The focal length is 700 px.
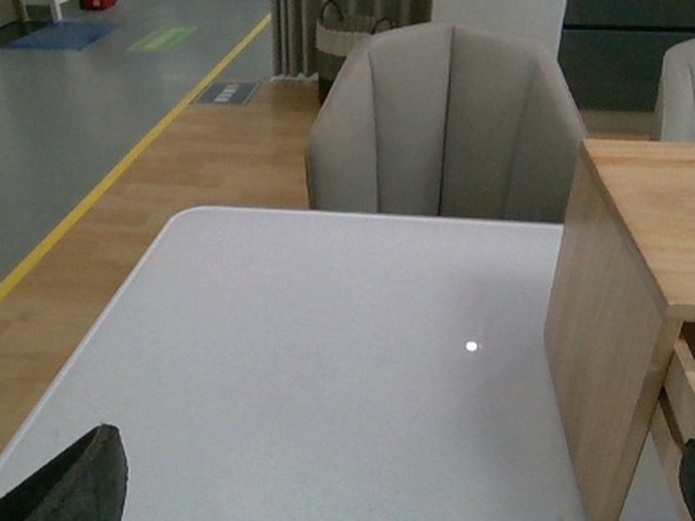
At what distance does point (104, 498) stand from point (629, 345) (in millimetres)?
404

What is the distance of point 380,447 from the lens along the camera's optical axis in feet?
1.92

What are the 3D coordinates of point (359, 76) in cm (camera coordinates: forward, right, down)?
(106.6, 1.8, -27.2)

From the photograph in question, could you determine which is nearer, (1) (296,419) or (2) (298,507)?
(2) (298,507)

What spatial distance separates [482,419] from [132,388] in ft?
1.06

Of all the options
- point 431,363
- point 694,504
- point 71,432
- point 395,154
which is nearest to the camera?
point 694,504

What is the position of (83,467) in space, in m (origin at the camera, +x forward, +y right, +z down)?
(0.086, -0.033, 0.026)

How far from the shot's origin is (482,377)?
2.189 ft

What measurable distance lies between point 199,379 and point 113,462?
0.59 m

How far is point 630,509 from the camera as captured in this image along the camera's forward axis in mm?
461

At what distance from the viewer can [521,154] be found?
3.654ft

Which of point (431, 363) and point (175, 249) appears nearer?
point (431, 363)

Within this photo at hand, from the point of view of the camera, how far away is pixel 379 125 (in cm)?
111.6

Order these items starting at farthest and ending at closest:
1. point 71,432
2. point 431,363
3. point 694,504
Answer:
point 431,363, point 71,432, point 694,504

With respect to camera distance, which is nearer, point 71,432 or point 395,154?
point 71,432

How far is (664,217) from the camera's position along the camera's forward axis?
1.554 ft

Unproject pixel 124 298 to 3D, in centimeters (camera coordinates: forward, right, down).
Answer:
(78.4, -25.2, 4.3)

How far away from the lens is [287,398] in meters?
0.64

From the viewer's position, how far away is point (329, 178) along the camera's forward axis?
3.513 feet

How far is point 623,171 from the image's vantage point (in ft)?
1.79

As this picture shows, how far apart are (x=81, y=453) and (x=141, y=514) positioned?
47.6cm

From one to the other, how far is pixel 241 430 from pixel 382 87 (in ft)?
2.15

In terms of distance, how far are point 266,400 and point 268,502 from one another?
0.400ft
